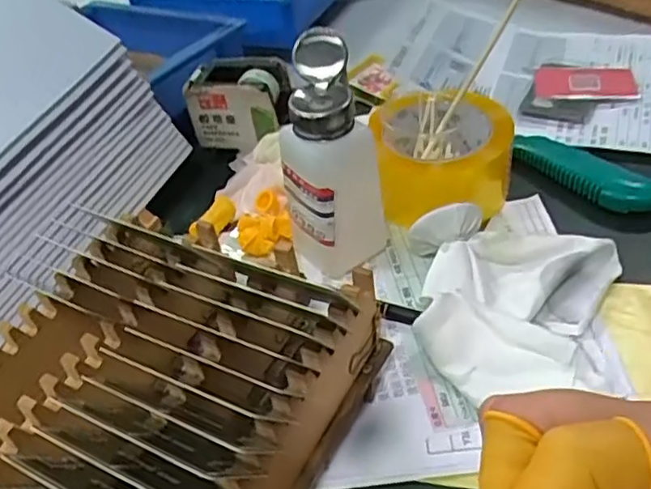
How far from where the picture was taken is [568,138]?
532 mm

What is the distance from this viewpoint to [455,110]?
480mm

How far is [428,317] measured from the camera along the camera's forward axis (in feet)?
1.247

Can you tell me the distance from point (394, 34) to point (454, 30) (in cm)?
11.2

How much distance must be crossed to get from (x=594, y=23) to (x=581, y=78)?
8.3 cm

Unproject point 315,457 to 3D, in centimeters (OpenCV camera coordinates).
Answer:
(-0.5, 11.0, 33.0)

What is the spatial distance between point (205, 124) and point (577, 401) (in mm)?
421

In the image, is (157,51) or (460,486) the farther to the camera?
(157,51)

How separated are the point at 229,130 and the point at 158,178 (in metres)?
0.071

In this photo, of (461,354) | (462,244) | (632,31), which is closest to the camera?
(461,354)

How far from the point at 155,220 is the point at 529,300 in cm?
24.4

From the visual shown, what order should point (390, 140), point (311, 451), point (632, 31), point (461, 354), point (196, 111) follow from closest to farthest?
1. point (311, 451)
2. point (461, 354)
3. point (390, 140)
4. point (196, 111)
5. point (632, 31)

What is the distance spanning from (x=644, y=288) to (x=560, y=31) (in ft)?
1.034

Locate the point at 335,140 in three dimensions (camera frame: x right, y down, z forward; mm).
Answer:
(6, -63, 390)

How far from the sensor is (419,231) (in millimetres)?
422

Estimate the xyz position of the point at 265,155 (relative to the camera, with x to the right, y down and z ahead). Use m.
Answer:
(-0.050, -0.074, 0.531)

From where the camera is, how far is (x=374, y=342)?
0.369 metres

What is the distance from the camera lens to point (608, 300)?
0.403m

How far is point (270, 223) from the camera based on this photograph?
477 millimetres

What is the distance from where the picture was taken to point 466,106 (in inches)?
18.66

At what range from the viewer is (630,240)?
1.456ft

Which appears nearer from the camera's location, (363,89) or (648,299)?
(648,299)

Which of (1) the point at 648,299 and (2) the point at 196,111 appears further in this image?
(2) the point at 196,111
